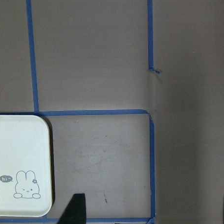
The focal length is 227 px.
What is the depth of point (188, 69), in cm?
45.8
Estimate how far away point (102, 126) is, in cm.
47.5
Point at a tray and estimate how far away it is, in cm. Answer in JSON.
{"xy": [10, 144], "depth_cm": 48.1}
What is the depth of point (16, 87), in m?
0.468
